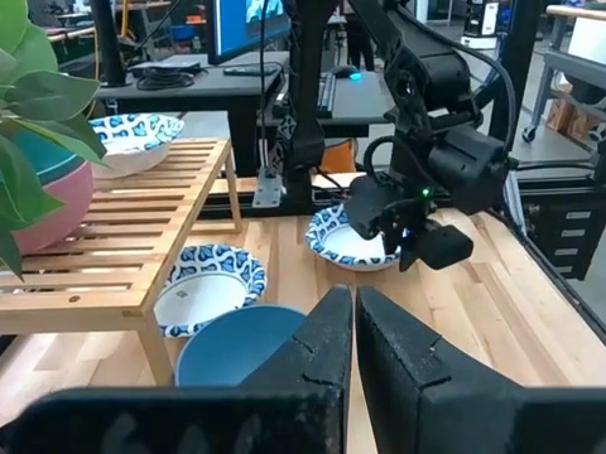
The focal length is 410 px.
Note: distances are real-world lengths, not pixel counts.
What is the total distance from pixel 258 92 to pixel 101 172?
2.040 feet

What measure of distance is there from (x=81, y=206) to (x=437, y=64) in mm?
368

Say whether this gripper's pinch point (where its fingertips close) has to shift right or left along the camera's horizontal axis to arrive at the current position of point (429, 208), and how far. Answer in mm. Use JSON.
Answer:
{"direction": "right", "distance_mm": 138}

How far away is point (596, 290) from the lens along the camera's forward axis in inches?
68.39

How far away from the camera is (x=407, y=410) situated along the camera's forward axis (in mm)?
63

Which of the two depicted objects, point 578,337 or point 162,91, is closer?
point 578,337

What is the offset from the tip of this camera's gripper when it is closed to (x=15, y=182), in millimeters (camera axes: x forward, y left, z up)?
(23, 105, 34)

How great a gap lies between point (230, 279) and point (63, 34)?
4837 mm

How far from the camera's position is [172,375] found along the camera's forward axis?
0.37 meters

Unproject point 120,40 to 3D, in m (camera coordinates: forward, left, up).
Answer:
(1.114, 0.491, 0.502)

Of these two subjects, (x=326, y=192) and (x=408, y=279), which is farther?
(x=326, y=192)

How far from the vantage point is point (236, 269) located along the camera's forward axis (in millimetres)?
592

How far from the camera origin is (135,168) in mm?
518

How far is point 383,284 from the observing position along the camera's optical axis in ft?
1.90

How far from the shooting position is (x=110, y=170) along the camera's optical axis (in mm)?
502

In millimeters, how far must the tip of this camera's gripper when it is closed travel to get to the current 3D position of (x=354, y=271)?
505

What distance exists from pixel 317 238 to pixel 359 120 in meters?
0.54

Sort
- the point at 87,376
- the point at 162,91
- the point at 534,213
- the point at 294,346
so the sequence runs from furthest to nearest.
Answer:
the point at 162,91, the point at 534,213, the point at 87,376, the point at 294,346

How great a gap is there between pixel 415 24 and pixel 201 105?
732mm

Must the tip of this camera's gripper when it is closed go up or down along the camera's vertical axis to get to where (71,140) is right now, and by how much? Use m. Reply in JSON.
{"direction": "up", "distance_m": 0.050}

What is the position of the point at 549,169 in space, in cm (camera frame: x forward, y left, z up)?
(87.1, -53.8, 12.5)

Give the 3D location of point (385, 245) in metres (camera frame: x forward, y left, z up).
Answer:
(0.535, -0.109, -0.024)

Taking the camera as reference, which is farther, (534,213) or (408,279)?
(534,213)

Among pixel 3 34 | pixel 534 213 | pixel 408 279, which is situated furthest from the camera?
pixel 534 213

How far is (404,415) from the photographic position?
0.210 ft

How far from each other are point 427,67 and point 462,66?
4.8 centimetres

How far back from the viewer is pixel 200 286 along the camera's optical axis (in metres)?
0.59
